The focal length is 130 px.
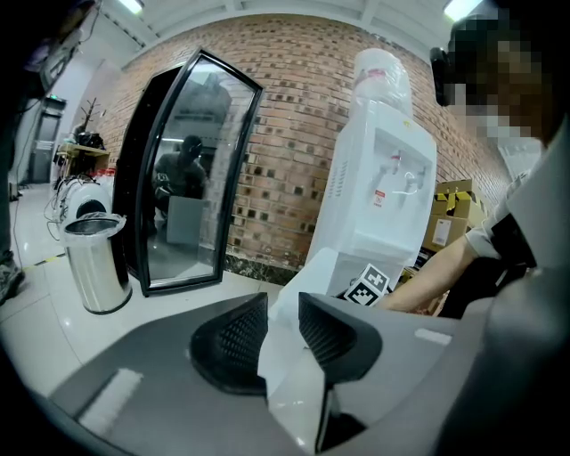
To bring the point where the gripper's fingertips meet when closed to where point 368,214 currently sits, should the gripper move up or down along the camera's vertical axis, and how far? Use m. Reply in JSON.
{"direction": "up", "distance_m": 0.088}

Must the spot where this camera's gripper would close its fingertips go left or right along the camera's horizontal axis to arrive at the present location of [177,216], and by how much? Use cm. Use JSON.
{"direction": "left", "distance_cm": 42.1}

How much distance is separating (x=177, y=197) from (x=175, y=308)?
1.444 ft

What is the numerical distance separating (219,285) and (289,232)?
475mm

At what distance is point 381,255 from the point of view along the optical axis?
1.035 feet

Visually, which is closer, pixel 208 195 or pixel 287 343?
pixel 287 343

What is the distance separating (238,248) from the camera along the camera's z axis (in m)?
0.77

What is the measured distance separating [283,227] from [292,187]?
224 mm

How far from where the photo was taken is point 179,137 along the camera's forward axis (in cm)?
35.0

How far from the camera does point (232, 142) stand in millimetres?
513

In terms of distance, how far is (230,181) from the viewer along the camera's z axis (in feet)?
1.78

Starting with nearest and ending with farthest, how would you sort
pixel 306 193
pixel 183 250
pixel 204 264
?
pixel 183 250
pixel 204 264
pixel 306 193

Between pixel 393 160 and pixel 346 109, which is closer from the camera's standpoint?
pixel 393 160

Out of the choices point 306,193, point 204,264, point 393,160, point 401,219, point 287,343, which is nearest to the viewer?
point 393,160

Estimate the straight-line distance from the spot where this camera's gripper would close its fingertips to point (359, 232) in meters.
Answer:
0.28

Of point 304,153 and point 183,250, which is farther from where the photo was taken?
point 304,153

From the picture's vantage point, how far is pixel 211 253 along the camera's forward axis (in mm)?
595

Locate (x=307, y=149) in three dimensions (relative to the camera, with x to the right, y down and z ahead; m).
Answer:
(0.125, -0.424, 0.666)

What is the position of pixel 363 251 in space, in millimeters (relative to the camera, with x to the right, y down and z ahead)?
(204, 64, 315)

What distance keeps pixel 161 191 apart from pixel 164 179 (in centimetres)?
4.5

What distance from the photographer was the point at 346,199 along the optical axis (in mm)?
336

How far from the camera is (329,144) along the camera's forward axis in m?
0.66

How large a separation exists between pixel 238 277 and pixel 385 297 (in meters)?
0.72

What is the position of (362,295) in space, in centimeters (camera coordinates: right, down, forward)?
(16.8, 14.9, 25.0)

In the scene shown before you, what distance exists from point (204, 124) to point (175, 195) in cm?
29.8

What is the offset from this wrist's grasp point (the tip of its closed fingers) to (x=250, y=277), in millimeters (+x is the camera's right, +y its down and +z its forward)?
(-215, 255, 662)

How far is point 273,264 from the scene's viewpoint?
2.516 ft
